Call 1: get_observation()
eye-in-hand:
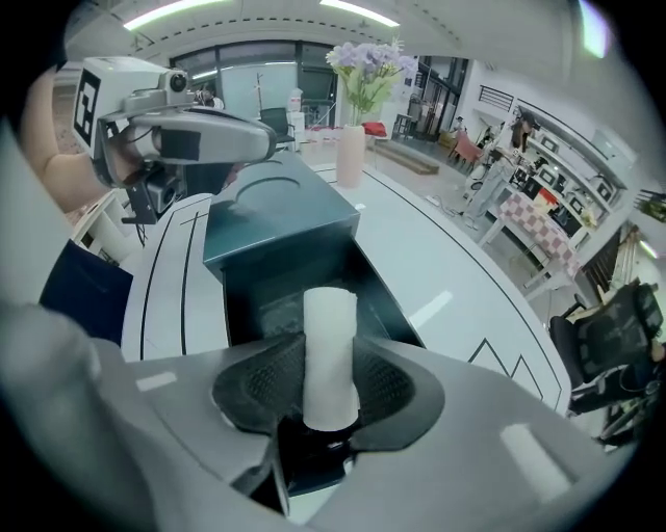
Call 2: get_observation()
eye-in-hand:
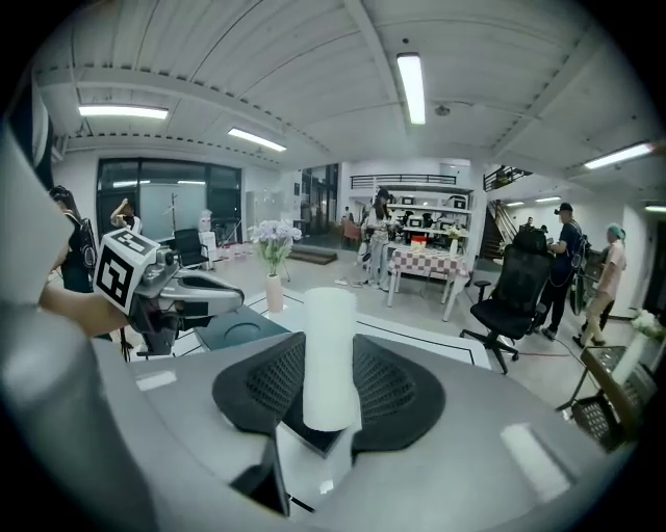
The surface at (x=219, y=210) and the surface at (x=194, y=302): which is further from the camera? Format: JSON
{"answer": "surface at (x=219, y=210)"}

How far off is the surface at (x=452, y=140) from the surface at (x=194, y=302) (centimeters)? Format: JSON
{"answer_cm": 421.8}

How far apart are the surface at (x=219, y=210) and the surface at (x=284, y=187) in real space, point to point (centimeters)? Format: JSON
{"answer_cm": 235.0}

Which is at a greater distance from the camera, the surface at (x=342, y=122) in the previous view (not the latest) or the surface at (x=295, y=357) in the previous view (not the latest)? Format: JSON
{"answer": "surface at (x=342, y=122) in the previous view (not the latest)"}

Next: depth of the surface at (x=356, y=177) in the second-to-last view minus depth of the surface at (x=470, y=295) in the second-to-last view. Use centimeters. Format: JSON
{"answer_cm": 13.9}

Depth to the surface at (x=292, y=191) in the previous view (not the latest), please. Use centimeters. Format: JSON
{"answer_cm": 18.1}

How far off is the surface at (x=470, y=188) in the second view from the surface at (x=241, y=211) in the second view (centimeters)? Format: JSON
{"answer_cm": 549.3}

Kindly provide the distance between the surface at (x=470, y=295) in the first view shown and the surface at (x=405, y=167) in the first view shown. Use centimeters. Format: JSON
{"answer_cm": 366.7}

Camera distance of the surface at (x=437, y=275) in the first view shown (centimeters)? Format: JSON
{"answer_cm": 20.1}

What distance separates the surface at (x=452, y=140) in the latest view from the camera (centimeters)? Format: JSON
{"answer_cm": 227.1}

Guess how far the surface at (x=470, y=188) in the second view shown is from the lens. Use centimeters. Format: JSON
{"answer_cm": 218.5}

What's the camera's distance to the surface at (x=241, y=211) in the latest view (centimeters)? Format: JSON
{"answer_cm": 405.0}

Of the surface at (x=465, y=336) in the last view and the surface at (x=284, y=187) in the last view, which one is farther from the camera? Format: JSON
{"answer": "surface at (x=284, y=187) in the last view"}

